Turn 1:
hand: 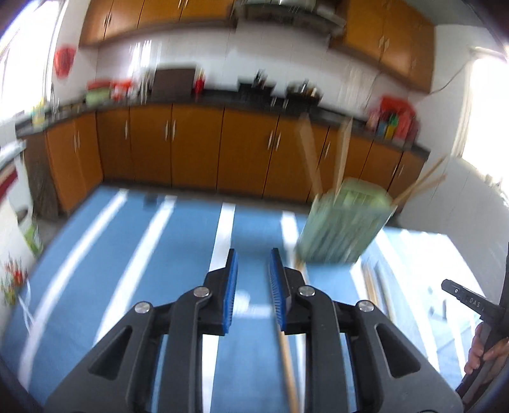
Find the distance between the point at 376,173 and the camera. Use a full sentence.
The distance from the camera to the point at 376,173 is 139.1 cm.
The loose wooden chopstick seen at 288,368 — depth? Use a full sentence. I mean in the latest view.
The z-distance from the camera to the loose wooden chopstick seen at 288,368 is 17.0 cm.
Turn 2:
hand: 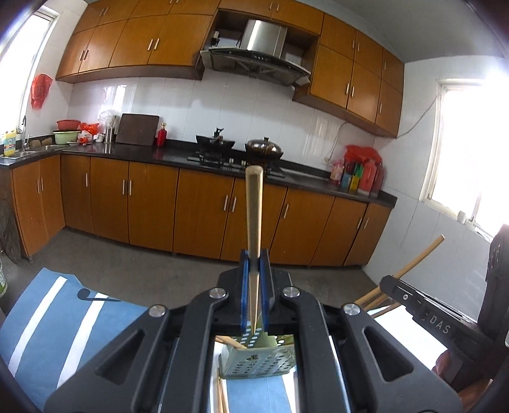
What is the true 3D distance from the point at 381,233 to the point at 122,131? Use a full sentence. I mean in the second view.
The vector from the point at 381,233 to the point at 122,131 has a length of 263.3 cm.
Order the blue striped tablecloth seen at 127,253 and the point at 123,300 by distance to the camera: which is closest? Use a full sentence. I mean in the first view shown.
In the comparison between the blue striped tablecloth seen at 127,253 and the point at 123,300, the closer to the camera is the point at 123,300.
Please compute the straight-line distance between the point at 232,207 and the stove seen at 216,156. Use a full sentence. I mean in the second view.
The actual distance between the point at 232,207 and the stove seen at 216,156 is close to 41.6 cm.
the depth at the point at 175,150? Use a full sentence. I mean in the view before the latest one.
Along the camera's viewing axis, the point at 175,150 is 129.8 cm out.
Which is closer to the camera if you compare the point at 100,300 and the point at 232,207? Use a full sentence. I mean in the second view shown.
Between the point at 100,300 and the point at 232,207, the one that comes first in depth is the point at 100,300.
